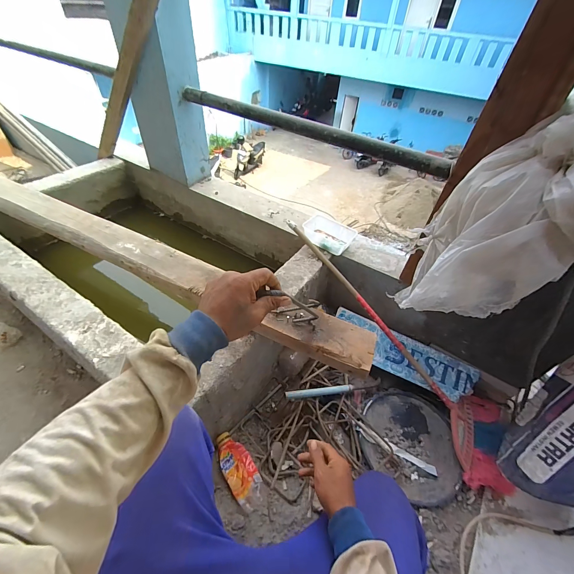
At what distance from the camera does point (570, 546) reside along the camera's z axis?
696 mm

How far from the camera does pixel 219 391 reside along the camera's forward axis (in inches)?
26.77

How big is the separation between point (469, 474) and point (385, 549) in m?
0.51

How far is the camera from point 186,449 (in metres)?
0.47

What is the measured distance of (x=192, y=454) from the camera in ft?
1.55

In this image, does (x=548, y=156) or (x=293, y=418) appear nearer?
(x=548, y=156)

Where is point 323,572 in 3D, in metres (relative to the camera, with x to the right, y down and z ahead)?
(0.053, 0.415, 0.417)

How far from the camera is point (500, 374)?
32.76 inches

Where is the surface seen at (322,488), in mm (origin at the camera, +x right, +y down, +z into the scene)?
(60, 340, 483)

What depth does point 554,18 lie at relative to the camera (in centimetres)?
44.0

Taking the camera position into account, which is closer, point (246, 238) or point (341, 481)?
point (341, 481)

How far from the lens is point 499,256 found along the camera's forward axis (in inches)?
19.66

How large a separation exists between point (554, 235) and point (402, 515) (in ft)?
1.85

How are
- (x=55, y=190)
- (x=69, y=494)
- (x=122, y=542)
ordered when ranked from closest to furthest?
(x=69, y=494), (x=122, y=542), (x=55, y=190)

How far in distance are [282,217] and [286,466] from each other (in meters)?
0.81

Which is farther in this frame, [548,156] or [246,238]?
[246,238]

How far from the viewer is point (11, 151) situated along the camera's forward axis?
1874 millimetres

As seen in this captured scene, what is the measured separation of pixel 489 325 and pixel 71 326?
1.11 metres

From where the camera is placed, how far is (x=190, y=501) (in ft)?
1.43

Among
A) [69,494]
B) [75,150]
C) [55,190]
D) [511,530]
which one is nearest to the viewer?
[69,494]

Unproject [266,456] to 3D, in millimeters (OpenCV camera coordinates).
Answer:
(-55, 457, 772)

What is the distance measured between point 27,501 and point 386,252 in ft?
3.16

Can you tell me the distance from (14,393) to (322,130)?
121.4 centimetres
